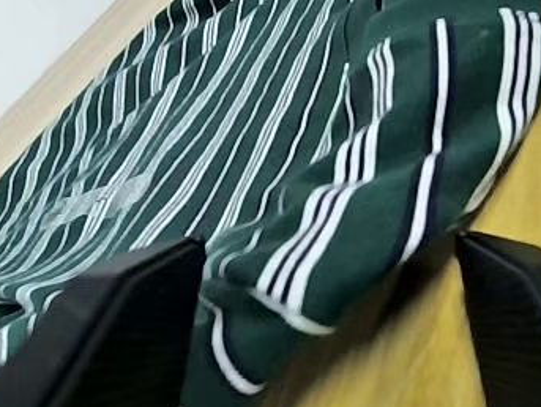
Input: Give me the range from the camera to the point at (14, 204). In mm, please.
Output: 354 millimetres
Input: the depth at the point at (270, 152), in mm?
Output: 184 millimetres
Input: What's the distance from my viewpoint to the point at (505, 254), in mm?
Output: 75 millimetres
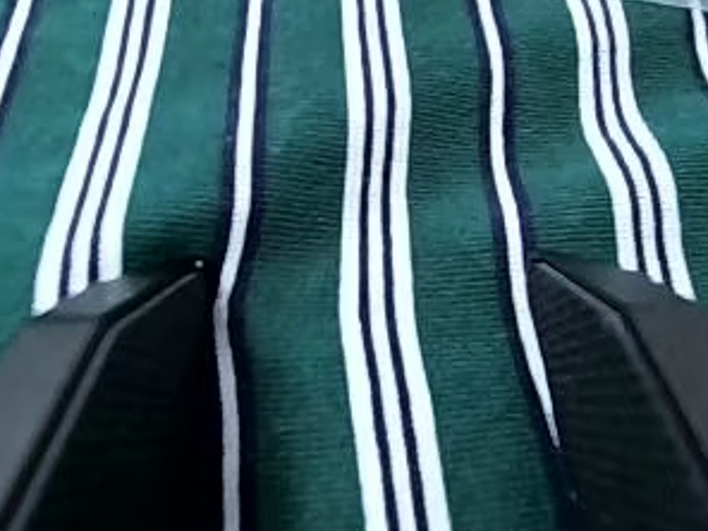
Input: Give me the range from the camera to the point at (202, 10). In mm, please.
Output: 123 millimetres
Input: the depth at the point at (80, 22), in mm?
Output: 122 millimetres
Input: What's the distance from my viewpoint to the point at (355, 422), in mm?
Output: 97 millimetres
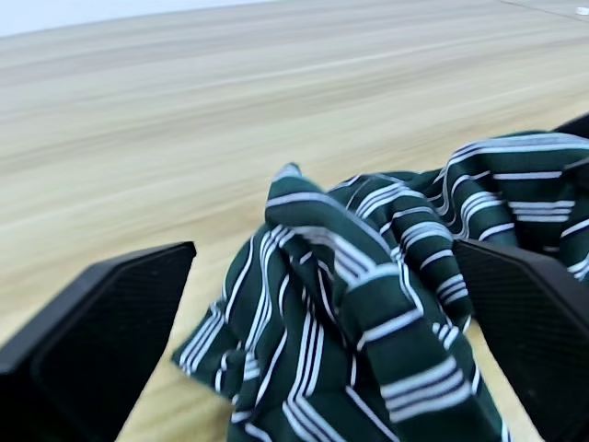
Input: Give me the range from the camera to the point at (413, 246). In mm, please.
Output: 150 millimetres
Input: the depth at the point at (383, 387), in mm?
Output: 93 millimetres
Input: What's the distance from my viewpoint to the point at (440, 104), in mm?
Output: 313 millimetres
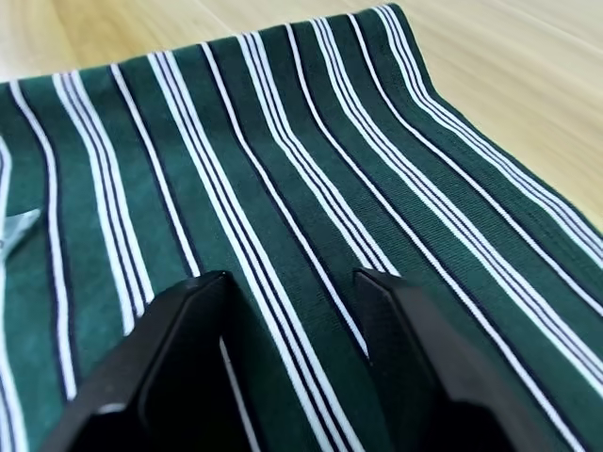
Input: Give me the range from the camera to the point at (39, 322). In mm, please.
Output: 91 millimetres
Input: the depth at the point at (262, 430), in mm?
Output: 80 millimetres
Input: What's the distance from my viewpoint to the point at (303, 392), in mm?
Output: 87 millimetres
